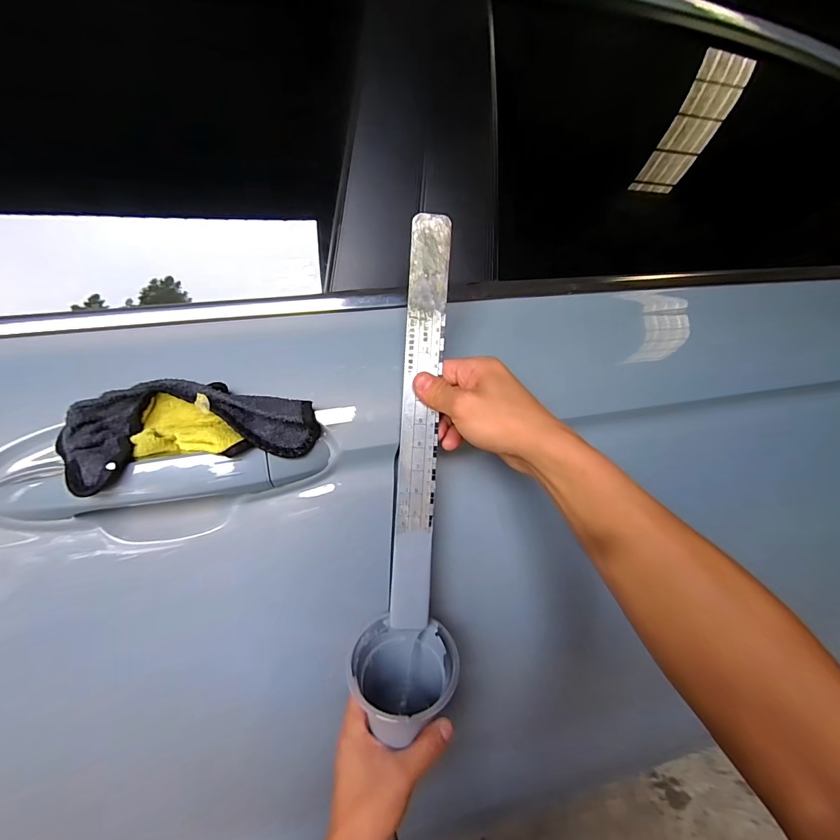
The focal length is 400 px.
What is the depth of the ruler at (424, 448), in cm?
34.2
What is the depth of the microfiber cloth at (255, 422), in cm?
31.8
